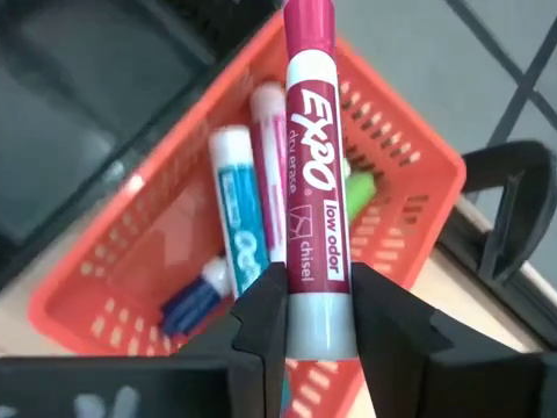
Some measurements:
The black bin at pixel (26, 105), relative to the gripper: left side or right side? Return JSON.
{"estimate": "left"}

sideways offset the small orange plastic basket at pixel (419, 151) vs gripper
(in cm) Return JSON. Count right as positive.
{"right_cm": 5.6}

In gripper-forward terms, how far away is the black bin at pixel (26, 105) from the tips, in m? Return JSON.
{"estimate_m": 0.069}

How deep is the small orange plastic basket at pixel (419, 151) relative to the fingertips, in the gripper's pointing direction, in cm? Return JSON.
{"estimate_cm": 8.4}

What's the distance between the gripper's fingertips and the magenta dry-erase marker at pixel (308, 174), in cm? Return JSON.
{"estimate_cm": 2.9}

